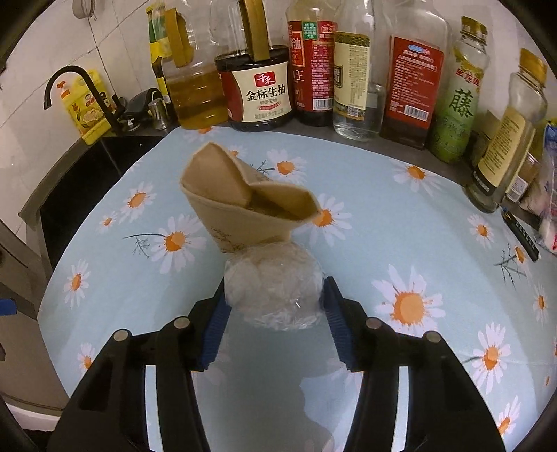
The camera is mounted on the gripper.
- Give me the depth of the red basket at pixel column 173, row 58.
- not visible
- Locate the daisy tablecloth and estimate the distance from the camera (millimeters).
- column 400, row 209, 175 mm
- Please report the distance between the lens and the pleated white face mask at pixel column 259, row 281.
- no pleated white face mask visible
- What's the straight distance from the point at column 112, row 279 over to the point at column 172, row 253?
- 78 mm
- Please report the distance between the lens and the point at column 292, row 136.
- 258 mm
